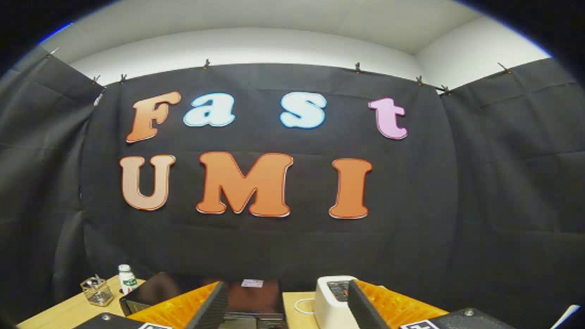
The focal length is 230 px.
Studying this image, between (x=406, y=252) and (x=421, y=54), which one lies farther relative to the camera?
(x=421, y=54)

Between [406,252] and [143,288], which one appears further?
[406,252]

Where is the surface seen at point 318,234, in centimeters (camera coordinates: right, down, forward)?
(11.0, 33.1, 90.6)

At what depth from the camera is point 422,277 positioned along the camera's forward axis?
2.864ft

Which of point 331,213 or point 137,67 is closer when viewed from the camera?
point 331,213

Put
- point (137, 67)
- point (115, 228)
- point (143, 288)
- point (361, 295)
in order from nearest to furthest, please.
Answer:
point (361, 295) → point (143, 288) → point (115, 228) → point (137, 67)

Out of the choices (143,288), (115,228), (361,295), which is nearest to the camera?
(361,295)

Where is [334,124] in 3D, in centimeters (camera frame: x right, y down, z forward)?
(19.4, -21.8, 103.8)

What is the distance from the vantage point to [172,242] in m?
0.85

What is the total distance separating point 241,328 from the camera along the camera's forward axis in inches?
14.25

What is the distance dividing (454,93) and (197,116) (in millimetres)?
1450

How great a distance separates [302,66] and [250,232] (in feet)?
3.27

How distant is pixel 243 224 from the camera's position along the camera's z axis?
35.32 inches

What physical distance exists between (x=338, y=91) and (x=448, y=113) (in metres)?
0.70

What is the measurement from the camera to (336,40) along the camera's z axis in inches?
70.30

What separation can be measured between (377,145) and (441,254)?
73.7cm

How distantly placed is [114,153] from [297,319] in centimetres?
122.1

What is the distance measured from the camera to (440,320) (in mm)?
57

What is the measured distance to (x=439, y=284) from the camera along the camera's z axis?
869mm

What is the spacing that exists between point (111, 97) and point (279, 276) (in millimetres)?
1472

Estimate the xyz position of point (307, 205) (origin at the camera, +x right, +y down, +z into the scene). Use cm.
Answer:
(6.4, 19.3, 93.5)

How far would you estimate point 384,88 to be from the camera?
1126 millimetres

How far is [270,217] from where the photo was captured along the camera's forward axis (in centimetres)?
91.4
